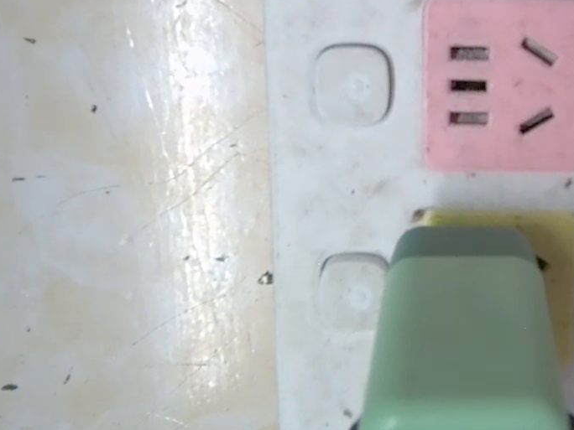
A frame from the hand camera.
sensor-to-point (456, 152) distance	11.3cm
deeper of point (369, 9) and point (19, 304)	point (19, 304)
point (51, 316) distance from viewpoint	18.5cm
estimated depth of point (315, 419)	13.8cm
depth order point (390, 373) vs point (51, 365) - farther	point (51, 365)
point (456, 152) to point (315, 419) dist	6.5cm
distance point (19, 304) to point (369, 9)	12.7cm
